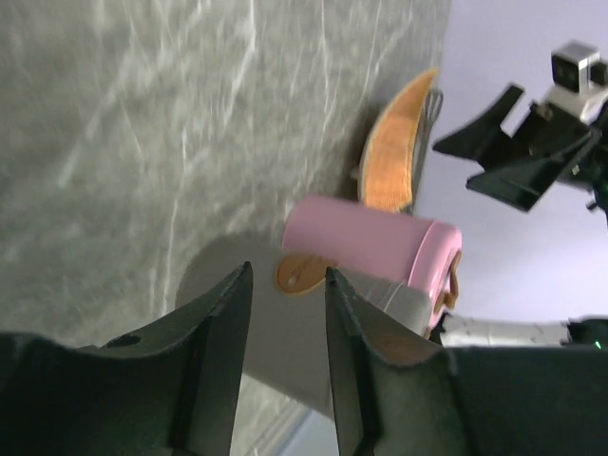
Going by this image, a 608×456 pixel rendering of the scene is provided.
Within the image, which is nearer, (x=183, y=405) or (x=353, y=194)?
(x=183, y=405)

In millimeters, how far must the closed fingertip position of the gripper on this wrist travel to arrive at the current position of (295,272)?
116

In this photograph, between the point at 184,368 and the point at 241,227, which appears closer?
the point at 184,368

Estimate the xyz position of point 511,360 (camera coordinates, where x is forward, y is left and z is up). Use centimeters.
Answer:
(3.2, -1.8, -1.1)

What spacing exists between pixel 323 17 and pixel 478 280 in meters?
0.797

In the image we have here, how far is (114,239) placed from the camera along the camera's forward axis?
226 mm

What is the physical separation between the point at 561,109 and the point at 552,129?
0.025m

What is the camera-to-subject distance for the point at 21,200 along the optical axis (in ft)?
0.583

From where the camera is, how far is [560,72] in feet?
1.303

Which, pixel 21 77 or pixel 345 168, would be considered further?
pixel 345 168

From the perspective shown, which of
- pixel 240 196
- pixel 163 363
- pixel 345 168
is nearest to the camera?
pixel 163 363

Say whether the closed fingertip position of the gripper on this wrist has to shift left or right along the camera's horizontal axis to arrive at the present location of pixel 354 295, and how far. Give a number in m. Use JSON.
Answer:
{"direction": "right", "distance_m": 0.021}

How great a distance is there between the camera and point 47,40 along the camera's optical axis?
17.2 cm

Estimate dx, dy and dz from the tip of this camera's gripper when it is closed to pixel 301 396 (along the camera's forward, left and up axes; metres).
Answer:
(0.093, -0.005, -0.091)

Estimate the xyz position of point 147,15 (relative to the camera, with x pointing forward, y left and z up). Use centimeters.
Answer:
(21.0, 8.8, 12.2)

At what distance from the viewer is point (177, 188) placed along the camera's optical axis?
25.8 cm

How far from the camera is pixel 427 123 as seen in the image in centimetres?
77.1

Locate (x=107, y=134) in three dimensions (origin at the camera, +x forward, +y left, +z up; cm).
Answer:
(20.7, 10.9, 5.4)

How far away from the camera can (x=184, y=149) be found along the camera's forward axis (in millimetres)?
255

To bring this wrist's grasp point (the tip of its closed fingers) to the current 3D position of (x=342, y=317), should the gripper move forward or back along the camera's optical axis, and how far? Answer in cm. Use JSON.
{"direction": "back", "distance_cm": 5.5}

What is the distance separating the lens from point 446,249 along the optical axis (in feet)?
1.085

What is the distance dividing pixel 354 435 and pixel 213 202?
0.243 meters

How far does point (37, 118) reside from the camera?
17.6 centimetres

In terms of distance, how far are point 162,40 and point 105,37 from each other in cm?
3.6

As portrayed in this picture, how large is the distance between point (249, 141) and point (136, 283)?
0.471 ft

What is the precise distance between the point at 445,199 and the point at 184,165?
79.2 cm

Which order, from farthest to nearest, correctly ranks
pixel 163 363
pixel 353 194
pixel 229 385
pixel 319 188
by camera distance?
pixel 353 194 > pixel 319 188 > pixel 229 385 > pixel 163 363
